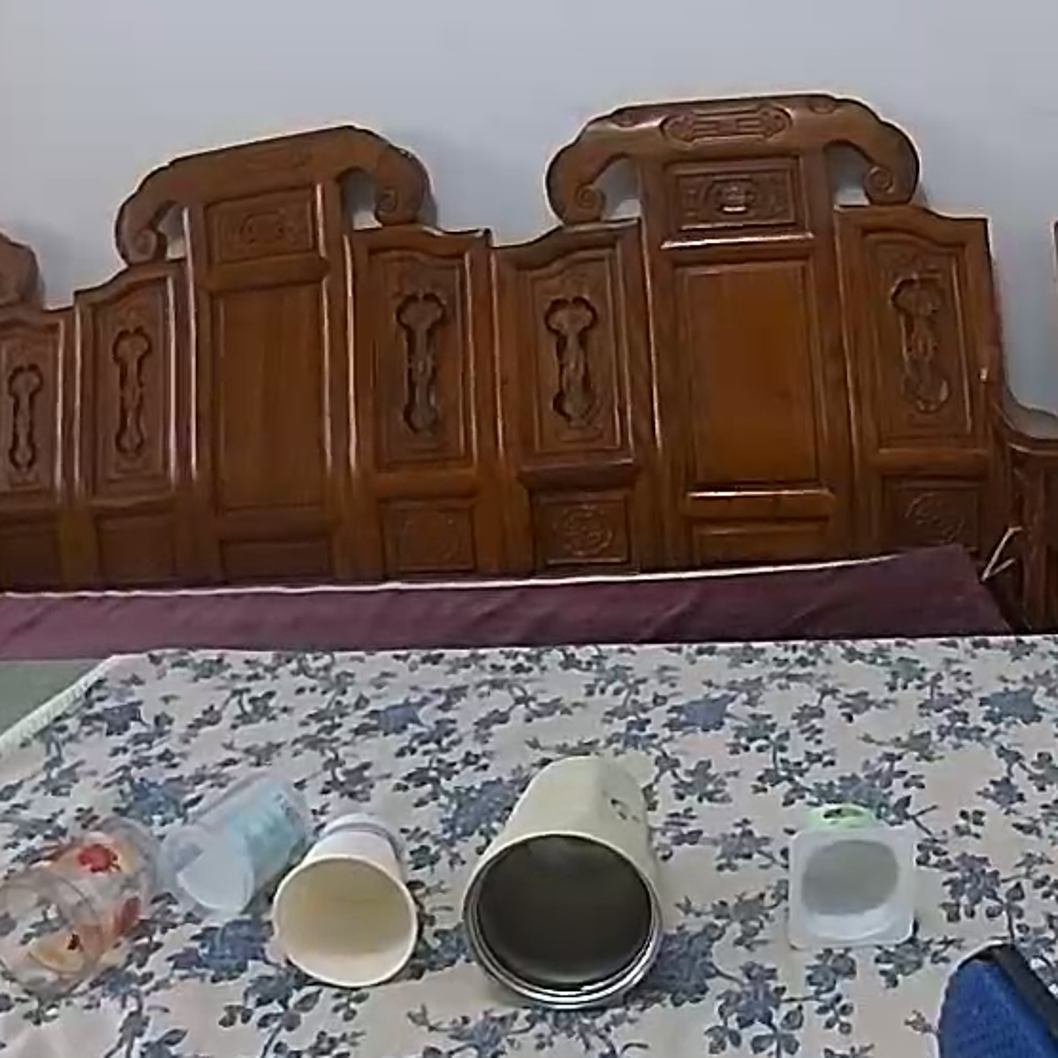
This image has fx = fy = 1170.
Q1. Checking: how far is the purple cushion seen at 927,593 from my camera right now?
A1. Estimated at 1346 mm.

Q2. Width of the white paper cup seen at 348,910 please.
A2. Somewhere near 70 mm.

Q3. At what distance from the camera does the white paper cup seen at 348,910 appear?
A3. It's 565 mm away.

